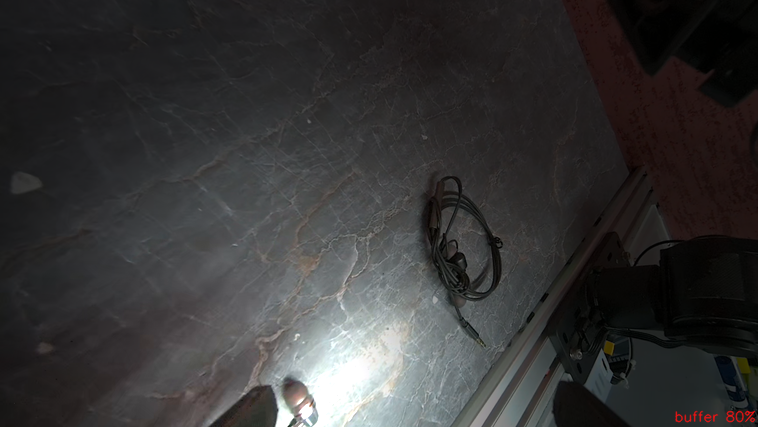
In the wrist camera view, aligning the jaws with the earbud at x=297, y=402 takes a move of 66 mm to the left and 65 mm down.
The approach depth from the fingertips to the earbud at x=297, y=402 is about 43 mm.
